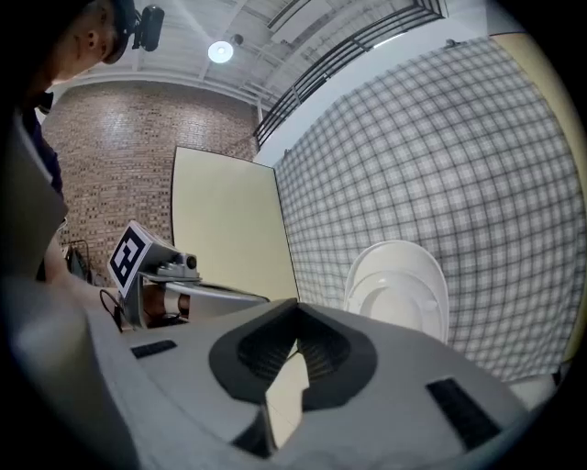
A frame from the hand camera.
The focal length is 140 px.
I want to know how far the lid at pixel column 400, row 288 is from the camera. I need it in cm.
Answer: Relative to the camera, the lid at pixel column 400, row 288 sits at a depth of 32.6 centimetres.
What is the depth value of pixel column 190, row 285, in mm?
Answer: Pixel column 190, row 285 appears at a camera distance of 122 millimetres.
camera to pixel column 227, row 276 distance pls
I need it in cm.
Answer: The camera is separated from pixel column 227, row 276 by 83.9 centimetres.
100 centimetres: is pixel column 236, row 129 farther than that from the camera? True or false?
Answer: true
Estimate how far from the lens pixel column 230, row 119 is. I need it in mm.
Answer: From where the picture was taken, pixel column 230, row 119 is about 2535 millimetres away.
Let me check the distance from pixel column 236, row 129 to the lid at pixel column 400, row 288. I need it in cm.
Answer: Going straight from pixel column 236, row 129 to the lid at pixel column 400, row 288 covers 380.9 centimetres.
